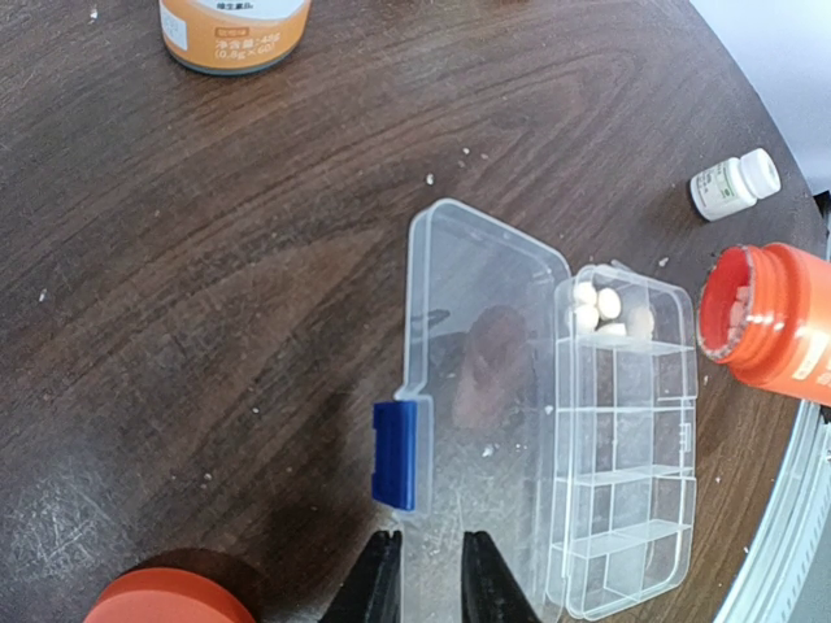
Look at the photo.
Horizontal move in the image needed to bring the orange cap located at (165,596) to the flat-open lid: right.
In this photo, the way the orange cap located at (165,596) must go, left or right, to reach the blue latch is right.
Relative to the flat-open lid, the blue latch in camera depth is closer.
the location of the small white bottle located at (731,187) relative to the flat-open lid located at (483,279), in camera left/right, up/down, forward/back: 14.7 centimeters right, 6.0 centimeters up and 5.2 centimeters forward
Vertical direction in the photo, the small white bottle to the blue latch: down.
